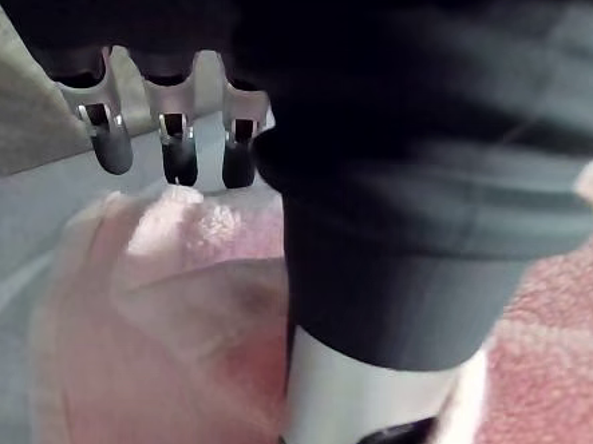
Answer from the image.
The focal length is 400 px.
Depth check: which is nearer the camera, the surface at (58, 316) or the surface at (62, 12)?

the surface at (62, 12)

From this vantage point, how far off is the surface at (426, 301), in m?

0.064 metres

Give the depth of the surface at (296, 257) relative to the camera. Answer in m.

0.071 metres

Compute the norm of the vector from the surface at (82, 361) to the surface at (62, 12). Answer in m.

0.126 metres

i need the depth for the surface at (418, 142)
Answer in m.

0.055 metres

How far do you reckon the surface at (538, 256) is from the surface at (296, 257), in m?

0.036 metres

